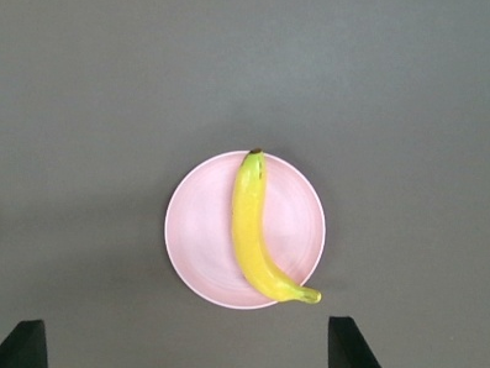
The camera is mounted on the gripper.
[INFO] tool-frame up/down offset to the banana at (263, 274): down: 0.14 meters
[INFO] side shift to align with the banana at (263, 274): right: 0.07 meters
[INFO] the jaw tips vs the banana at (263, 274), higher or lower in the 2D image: lower
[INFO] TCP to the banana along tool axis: 0.40 meters
